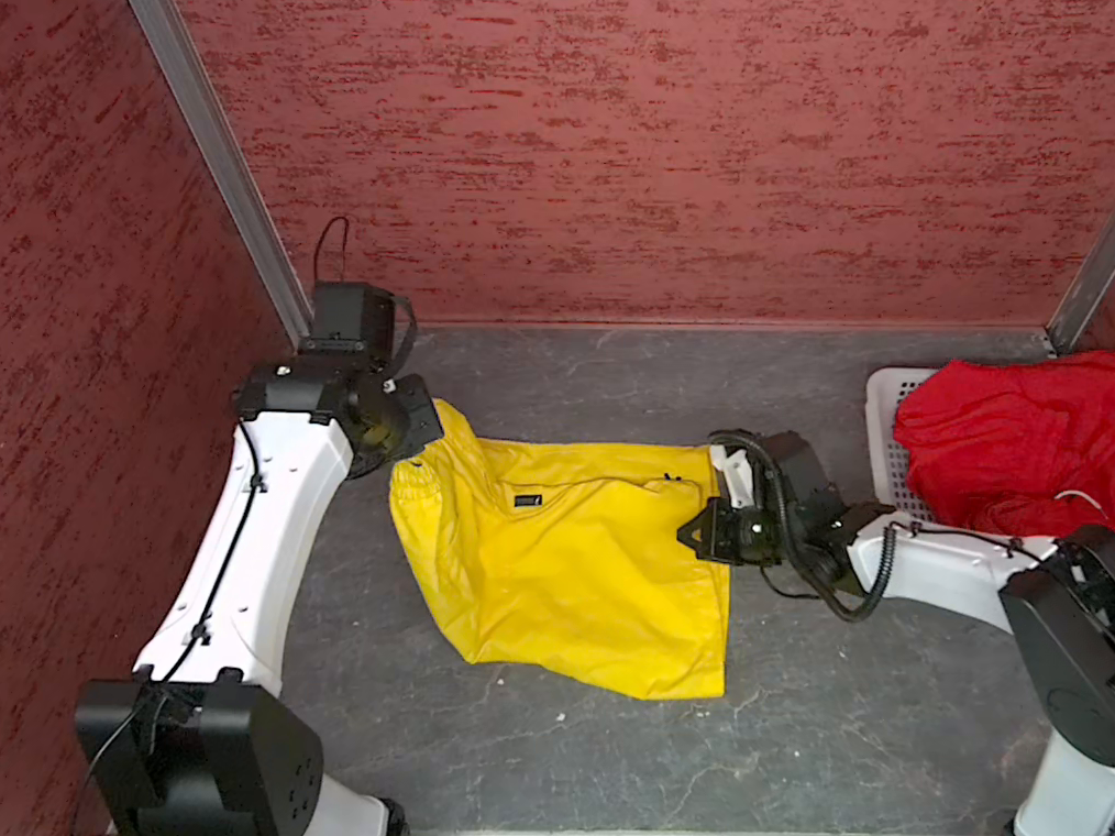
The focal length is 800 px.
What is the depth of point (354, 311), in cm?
61.4
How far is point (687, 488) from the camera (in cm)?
102.4
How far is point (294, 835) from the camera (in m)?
0.45
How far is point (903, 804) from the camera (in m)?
0.81
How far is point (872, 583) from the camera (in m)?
0.68
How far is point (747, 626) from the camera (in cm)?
93.4
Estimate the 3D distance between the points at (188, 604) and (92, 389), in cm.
48.5
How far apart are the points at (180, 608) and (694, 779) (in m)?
0.56
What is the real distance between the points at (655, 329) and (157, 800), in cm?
94.2
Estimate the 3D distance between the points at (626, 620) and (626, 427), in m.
0.30
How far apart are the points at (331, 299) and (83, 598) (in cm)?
45.0
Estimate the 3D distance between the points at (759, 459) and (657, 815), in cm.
37.7
